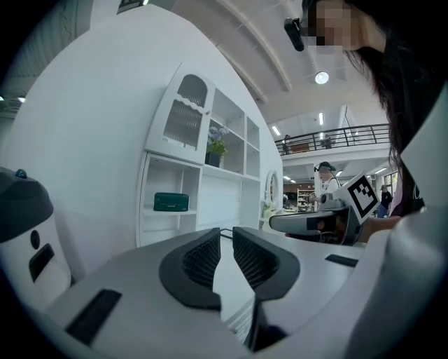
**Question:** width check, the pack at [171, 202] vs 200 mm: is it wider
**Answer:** Nope.

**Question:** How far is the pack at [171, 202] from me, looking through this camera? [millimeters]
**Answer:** 445

